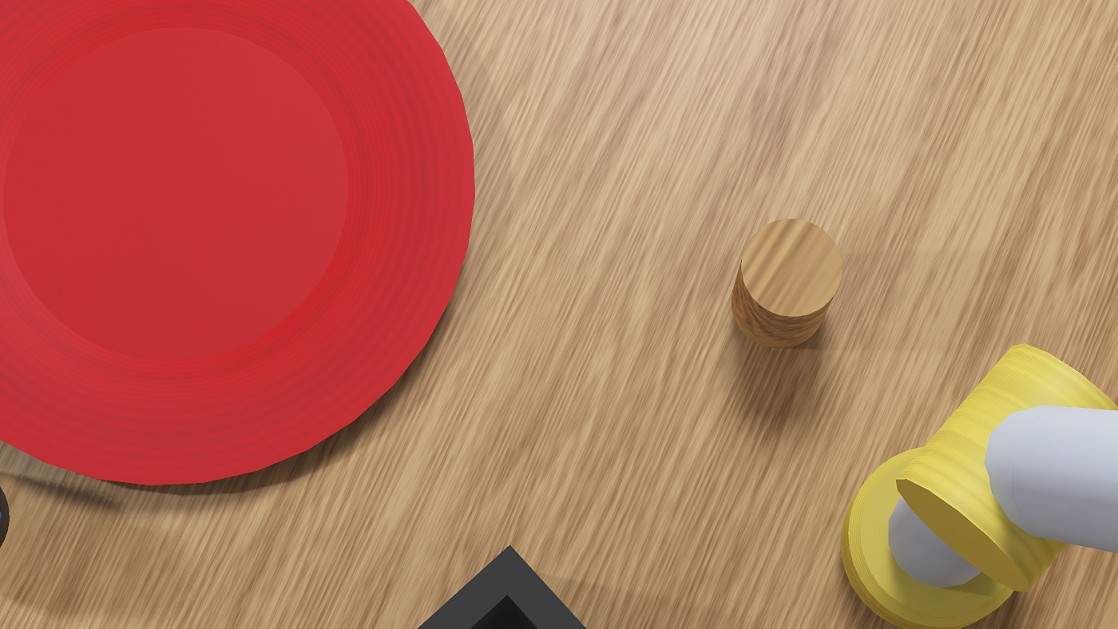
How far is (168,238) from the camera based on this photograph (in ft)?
3.207

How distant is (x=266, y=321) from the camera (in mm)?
970

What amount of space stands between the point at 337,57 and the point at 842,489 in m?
0.264

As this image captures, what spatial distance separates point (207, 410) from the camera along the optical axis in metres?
0.956

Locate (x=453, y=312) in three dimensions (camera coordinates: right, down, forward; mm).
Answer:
(-42, -1, 975)

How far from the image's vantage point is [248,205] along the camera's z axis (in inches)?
38.60

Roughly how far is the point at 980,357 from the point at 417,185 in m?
0.232

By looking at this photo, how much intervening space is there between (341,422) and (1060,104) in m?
0.316

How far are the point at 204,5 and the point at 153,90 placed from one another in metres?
0.040

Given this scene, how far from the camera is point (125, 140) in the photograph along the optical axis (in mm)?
986

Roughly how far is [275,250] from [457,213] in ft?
0.243

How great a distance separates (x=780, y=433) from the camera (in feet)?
3.163

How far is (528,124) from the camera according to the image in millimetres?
991

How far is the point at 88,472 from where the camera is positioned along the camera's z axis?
0.947 metres

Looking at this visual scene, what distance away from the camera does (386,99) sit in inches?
38.69

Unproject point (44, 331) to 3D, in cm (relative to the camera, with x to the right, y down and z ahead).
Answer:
(-20.2, 0.7, 96.7)

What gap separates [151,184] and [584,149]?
0.174 metres

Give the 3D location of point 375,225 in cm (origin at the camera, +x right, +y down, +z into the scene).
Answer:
(-7.2, -3.5, 97.4)
